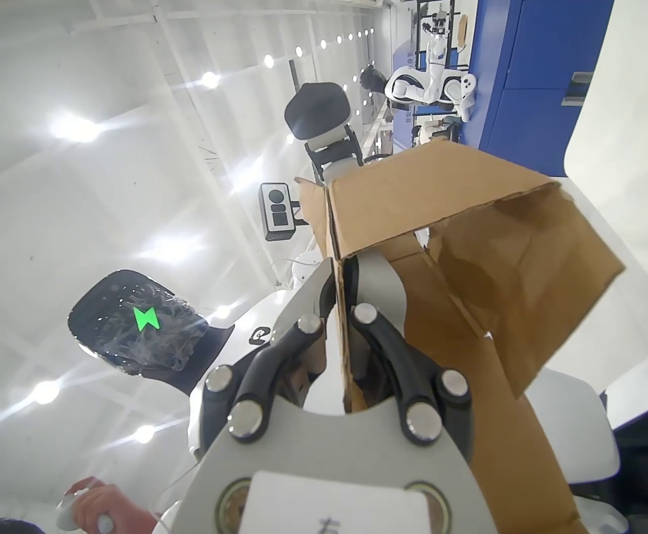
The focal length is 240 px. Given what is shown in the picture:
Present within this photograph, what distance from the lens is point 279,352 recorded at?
7.7cm

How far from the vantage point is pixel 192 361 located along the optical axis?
0.418 metres

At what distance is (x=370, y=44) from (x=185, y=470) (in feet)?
31.223

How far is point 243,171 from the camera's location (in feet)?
13.382

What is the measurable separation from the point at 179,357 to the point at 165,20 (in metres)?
4.457

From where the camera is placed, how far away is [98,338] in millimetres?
371

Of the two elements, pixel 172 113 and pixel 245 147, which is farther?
pixel 245 147

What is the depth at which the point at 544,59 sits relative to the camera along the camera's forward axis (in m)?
0.649

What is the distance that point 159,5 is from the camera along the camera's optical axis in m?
2.723

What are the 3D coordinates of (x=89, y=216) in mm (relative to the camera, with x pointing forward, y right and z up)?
(2472, -2728, 415)

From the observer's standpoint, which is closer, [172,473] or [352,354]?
[352,354]

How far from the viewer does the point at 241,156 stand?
13.157 feet

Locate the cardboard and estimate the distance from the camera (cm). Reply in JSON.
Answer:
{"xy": [337, 287], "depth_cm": 10.3}

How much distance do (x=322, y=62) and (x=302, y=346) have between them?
6.943 m

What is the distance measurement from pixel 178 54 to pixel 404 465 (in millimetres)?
4561

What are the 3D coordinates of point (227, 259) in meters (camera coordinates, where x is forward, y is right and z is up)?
(3.922, -1.737, -0.089)

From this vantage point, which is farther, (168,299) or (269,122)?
(269,122)

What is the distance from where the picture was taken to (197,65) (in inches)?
128.34
